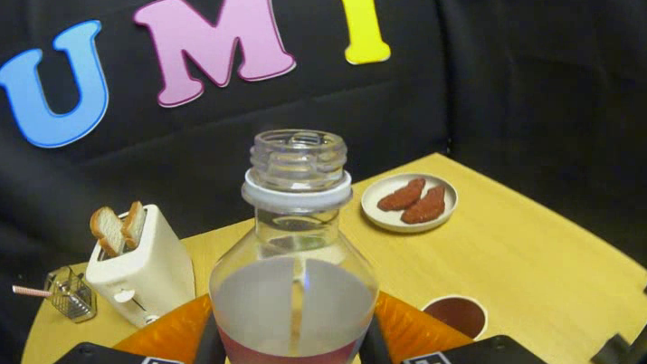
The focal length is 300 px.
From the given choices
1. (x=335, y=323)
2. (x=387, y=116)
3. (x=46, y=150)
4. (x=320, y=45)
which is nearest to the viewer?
(x=335, y=323)

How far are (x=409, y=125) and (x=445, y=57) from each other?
1.110 ft

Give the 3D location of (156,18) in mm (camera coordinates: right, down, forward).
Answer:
(-376, -435, 505)

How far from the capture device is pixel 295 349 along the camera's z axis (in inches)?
3.36

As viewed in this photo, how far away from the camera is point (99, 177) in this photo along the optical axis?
0.567 meters

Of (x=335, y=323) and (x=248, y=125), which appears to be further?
(x=248, y=125)

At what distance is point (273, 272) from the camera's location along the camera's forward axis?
8.9 cm

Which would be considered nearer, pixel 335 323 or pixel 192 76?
pixel 335 323

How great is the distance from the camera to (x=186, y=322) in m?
0.098

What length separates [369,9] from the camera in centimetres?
73.1

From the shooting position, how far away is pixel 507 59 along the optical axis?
0.754 m

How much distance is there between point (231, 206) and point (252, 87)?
1.174 feet

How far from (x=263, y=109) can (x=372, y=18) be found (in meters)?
0.460

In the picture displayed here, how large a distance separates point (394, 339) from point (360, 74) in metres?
0.818

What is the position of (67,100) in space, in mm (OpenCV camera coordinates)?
(-588, -212, 469)

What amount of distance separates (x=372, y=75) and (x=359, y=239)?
1.804 feet

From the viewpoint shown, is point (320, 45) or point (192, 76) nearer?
point (192, 76)

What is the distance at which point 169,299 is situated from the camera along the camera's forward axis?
374 millimetres

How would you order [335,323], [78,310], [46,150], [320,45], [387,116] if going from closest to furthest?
[335,323] → [78,310] → [46,150] → [320,45] → [387,116]

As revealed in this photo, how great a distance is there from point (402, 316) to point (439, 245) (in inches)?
16.39

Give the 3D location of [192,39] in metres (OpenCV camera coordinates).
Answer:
(-0.298, -0.381, 0.564)

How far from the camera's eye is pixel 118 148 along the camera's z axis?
1.868 ft

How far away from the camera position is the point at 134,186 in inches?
24.27
